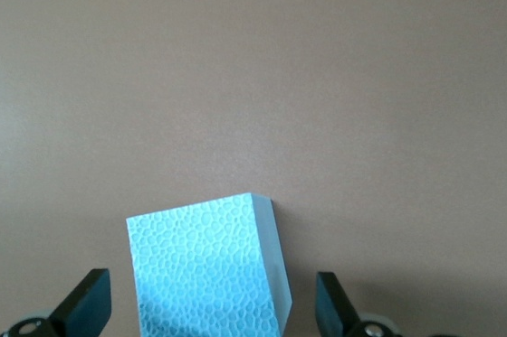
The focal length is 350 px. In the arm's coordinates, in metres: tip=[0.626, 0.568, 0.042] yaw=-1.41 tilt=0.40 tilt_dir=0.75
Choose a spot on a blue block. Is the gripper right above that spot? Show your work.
Blue block: at (212, 278)
Spot straight below the gripper: (216, 278)
Gap right in the image: about 0.003 m
Gap up in the image: about 0.002 m
Image right, in the arm's axes = (cos(yaw), sin(yaw)) = (cos(-1.41), sin(-1.41)) = (0.160, -0.987)
Image up, in the arm's axes = (-sin(yaw), cos(yaw)) = (0.987, 0.160)
Move = gap right * image right + gap up * image up = 0.003 * (0.160, -0.987) + 0.002 * (0.987, 0.160) = (0.002, -0.003) m
New position = tip + move = (0.626, 0.568) + (0.002, -0.003) = (0.628, 0.565) m
Distance to move = sqrt(0.002^2 + (-0.003)^2) = 0.004 m
Lined up (within 0.02 m)? 0.004 < 0.02, so yes
